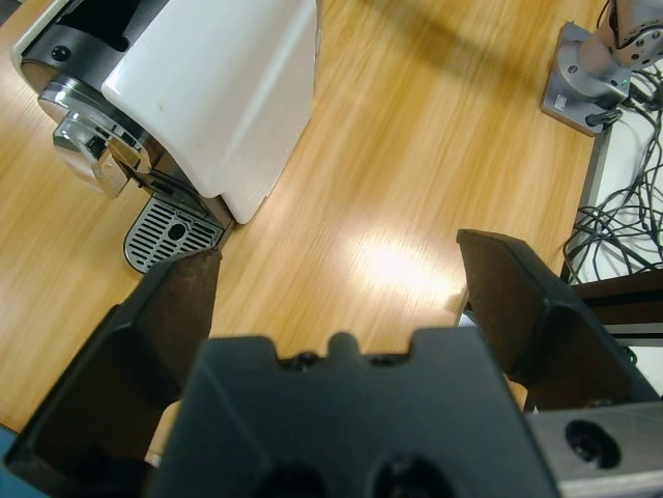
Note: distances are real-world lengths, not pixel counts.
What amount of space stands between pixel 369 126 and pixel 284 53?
185 mm

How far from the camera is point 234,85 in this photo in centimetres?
20.7

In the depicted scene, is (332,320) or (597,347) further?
(332,320)

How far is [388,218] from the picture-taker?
1.268 ft

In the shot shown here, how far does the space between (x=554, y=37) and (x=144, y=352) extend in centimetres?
69.1

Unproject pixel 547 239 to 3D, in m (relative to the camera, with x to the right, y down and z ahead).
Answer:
(0.277, -0.040, 0.407)

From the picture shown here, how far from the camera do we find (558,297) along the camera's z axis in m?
0.073

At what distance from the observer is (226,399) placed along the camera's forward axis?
4.8 centimetres

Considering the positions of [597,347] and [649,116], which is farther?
[649,116]

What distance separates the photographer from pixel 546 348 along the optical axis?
7.9cm

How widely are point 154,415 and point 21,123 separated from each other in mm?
474

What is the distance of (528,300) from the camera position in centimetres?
7.9

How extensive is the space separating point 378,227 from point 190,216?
215 millimetres

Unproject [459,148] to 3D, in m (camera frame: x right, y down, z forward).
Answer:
(0.165, -0.164, 0.419)

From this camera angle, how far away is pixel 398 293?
14.52 inches

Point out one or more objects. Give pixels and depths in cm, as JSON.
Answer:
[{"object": "machine", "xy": [208, 93], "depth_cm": 18.9}]

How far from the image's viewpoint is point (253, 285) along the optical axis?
1.146 feet
